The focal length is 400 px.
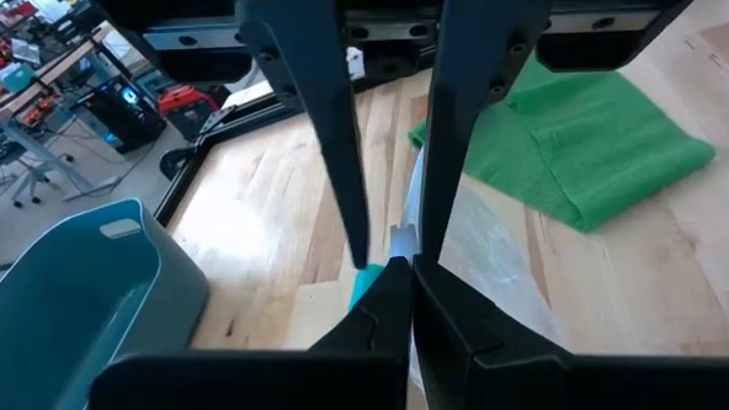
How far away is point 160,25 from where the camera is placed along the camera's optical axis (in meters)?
0.133

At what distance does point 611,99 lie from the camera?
359 millimetres

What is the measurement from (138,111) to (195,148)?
10.125 feet

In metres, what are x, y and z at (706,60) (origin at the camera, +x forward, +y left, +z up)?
(0.343, -0.300, 0.127)

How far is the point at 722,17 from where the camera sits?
36.8 centimetres

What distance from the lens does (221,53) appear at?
0.162 metres

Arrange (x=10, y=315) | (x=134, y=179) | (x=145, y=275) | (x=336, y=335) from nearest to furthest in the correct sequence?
(x=336, y=335) < (x=10, y=315) < (x=145, y=275) < (x=134, y=179)

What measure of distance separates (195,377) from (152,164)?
339.2cm

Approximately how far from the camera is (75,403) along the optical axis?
41.1 centimetres

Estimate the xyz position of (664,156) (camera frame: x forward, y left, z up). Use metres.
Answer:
(0.291, -0.223, 0.036)

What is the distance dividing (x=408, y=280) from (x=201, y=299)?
1.278ft

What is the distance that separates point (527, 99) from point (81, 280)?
1.758 feet

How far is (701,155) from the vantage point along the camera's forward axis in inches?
10.98

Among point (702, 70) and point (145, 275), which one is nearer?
point (702, 70)

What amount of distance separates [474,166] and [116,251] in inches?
16.08

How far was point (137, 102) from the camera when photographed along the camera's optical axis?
10.643 ft

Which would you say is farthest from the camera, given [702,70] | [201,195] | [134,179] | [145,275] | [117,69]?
[117,69]

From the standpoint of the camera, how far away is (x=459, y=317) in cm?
7.0

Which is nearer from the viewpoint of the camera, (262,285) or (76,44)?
(262,285)

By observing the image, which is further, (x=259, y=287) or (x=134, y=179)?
(x=134, y=179)

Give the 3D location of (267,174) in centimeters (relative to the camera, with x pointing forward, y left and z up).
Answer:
(55.6, 13.4, 4.3)

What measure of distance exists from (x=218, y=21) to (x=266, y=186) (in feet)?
1.349

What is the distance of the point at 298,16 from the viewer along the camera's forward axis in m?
0.107
